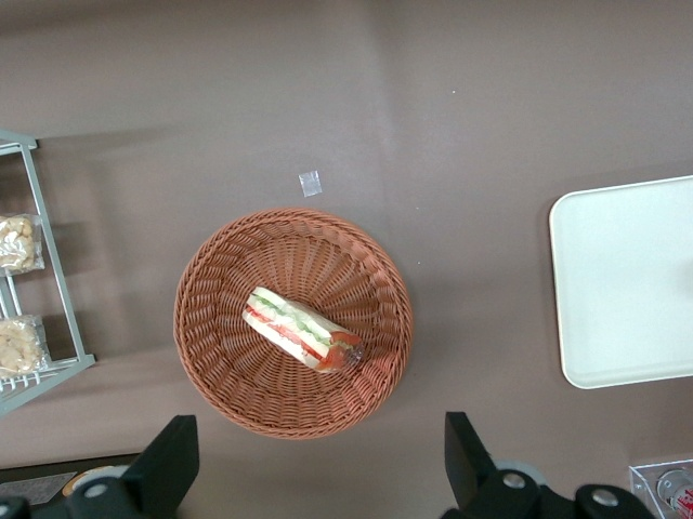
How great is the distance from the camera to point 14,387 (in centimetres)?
55.4

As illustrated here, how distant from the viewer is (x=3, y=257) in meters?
0.520

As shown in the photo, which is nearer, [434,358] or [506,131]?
[506,131]

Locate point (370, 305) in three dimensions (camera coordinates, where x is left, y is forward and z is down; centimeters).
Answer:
(-2.8, 55.3, 5.2)

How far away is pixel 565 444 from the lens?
0.582 m

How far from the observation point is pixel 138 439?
602 millimetres

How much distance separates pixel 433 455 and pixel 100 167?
0.604 meters

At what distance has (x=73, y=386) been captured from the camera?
59.5 cm

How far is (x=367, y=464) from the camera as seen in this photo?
0.594m

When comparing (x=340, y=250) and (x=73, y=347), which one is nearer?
(x=340, y=250)

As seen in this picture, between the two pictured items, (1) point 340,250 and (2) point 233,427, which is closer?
(1) point 340,250

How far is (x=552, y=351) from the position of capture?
1.857ft

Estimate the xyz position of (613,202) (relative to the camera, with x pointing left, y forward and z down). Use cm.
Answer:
(-34.0, 53.8, -8.1)

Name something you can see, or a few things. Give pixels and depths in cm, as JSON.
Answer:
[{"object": "basket", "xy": [272, 401], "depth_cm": 56.5}, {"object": "tray", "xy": [628, 281], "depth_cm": 54.7}, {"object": "sandwich", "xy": [300, 330], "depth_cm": 47.9}]

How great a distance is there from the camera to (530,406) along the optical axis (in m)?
0.576

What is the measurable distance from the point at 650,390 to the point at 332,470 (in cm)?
45.1

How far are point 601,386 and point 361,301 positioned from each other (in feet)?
1.144

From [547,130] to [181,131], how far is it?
1.552ft
